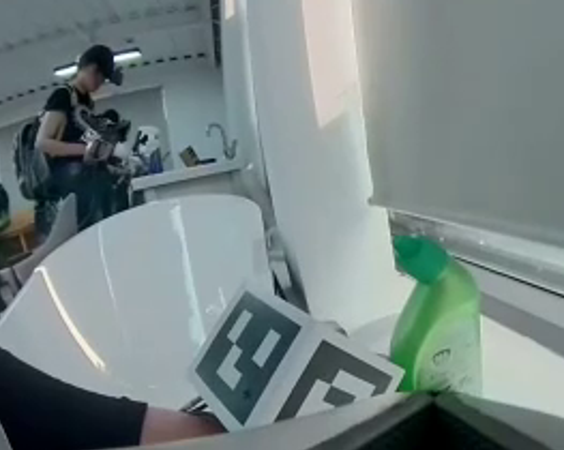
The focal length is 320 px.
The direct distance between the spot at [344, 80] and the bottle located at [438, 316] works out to 49.5cm.
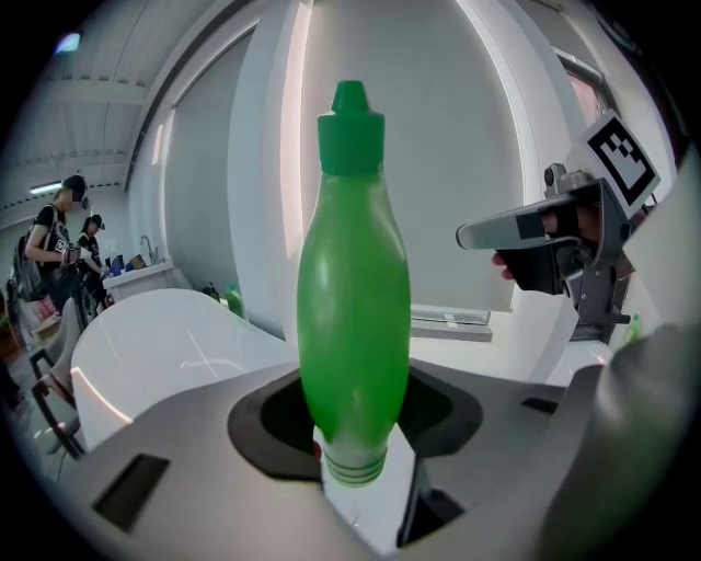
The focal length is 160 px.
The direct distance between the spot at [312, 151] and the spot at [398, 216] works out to 38.8cm.
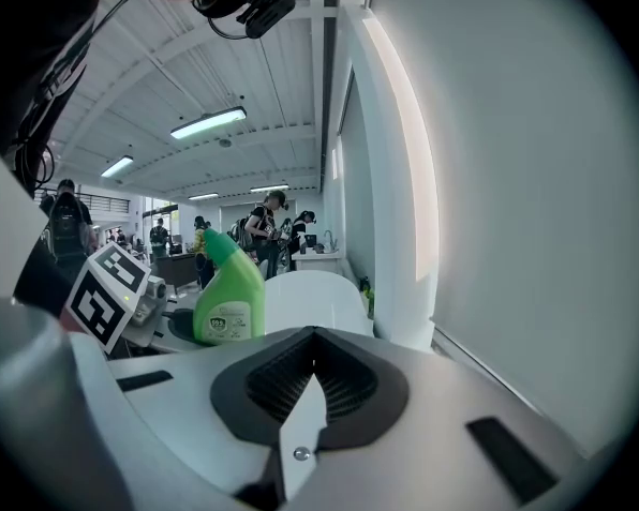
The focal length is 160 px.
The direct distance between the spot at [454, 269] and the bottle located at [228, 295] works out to 57.8cm.
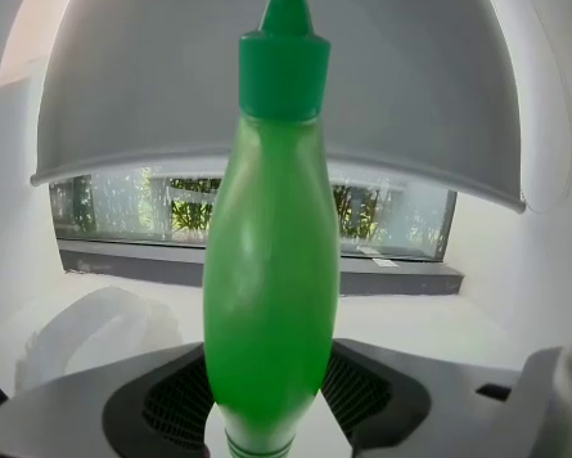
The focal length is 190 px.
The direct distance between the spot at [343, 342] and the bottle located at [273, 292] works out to 6.2cm.
